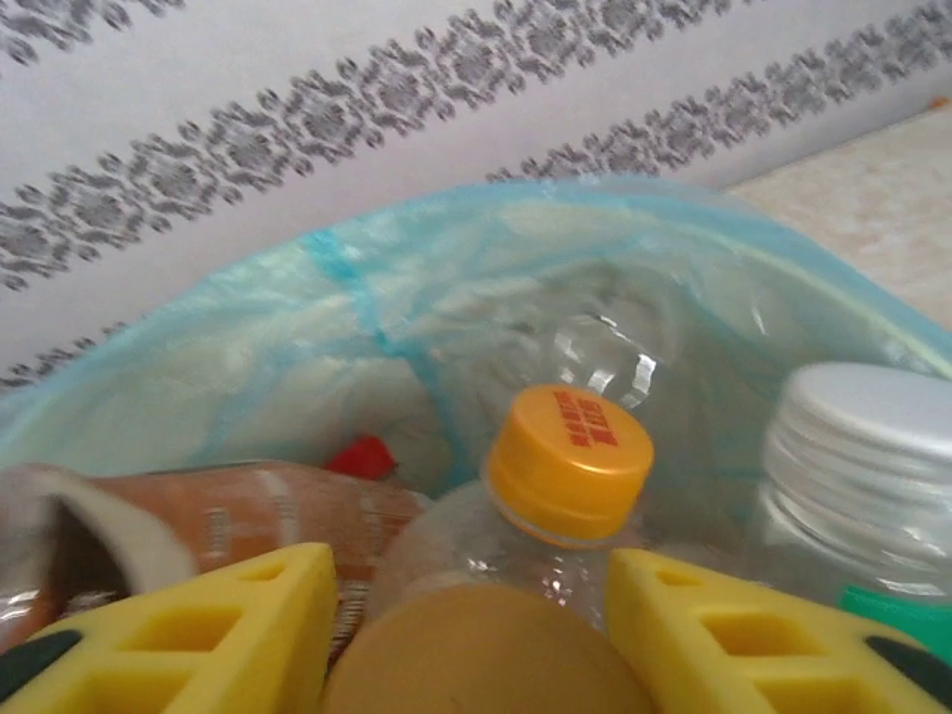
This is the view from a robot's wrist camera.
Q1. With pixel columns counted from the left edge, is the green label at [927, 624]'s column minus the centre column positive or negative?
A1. positive

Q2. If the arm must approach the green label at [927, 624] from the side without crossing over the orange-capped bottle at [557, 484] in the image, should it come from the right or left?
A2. right

